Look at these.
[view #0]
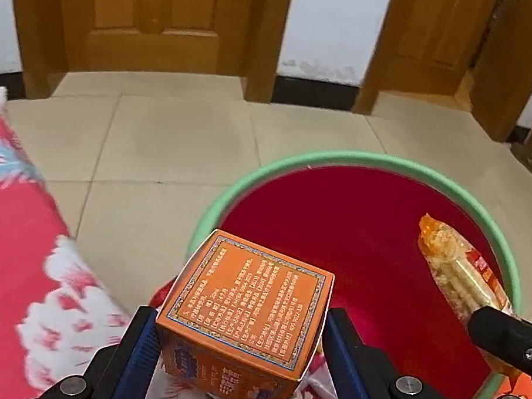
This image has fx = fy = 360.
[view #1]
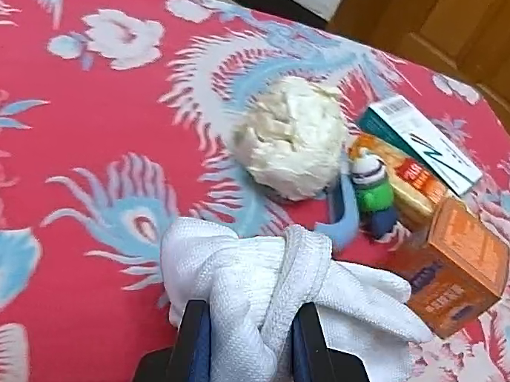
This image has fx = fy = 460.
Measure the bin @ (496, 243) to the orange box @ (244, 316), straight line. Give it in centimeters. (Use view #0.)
24 centimeters
